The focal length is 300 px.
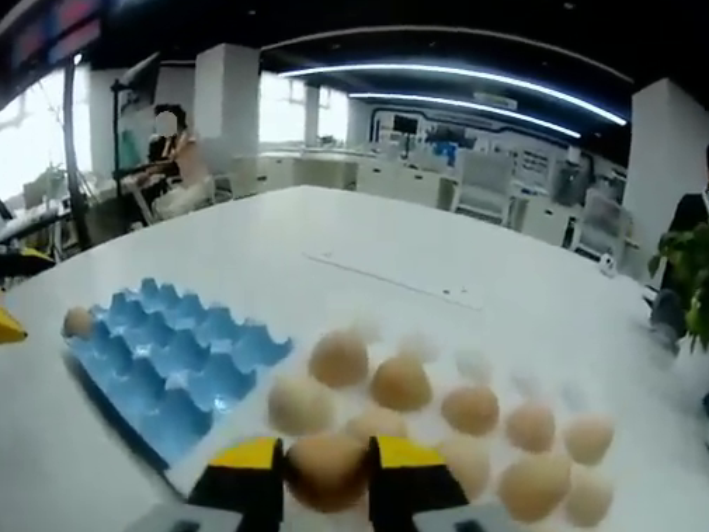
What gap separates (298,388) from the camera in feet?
0.545

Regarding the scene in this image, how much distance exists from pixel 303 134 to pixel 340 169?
273.2cm

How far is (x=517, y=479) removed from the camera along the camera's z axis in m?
0.115

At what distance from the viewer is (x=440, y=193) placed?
2.426 m

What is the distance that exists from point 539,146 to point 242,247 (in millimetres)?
6761

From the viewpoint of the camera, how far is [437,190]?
2402 mm

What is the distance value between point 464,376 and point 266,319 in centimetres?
21.1

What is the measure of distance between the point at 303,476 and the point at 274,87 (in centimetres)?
611.9

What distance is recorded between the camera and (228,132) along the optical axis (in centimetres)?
362.5

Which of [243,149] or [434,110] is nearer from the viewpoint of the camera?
[243,149]

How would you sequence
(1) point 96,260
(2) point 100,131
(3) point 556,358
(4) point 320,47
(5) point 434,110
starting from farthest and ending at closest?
(5) point 434,110 > (4) point 320,47 > (2) point 100,131 > (1) point 96,260 > (3) point 556,358

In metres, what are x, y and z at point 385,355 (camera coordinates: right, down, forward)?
(0.025, 0.071, 0.225)

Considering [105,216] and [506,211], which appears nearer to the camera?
[105,216]

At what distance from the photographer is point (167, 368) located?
19.0 cm

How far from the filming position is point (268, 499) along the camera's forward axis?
5.5cm

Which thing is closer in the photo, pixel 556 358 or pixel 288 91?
pixel 556 358

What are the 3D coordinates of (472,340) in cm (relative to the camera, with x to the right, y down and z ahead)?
(13.5, 8.0, 30.7)

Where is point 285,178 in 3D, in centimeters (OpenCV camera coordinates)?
(-74.2, -98.1, 312.3)

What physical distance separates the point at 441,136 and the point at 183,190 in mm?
4518

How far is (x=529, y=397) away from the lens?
183 millimetres

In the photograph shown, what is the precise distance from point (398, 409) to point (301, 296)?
21.4cm

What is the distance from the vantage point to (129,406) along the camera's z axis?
0.148m

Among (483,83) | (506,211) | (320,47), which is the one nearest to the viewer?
(506,211)
